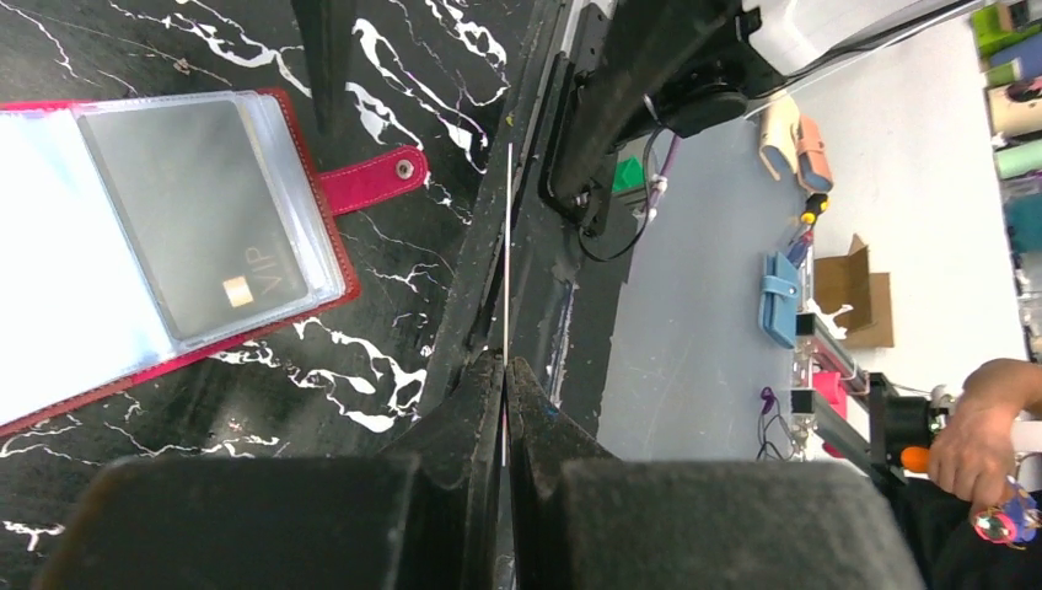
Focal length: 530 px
Query: If this photo were flipped left-to-right, on which side would the dark grey VIP card located at (171, 153) appear, left or right?
a: right b: left
Result: a
Query: As a diptych made by cutting this image in two, which panel omits the dark grey VIP card located at (171, 153), left or right?
a: left b: right
Result: b
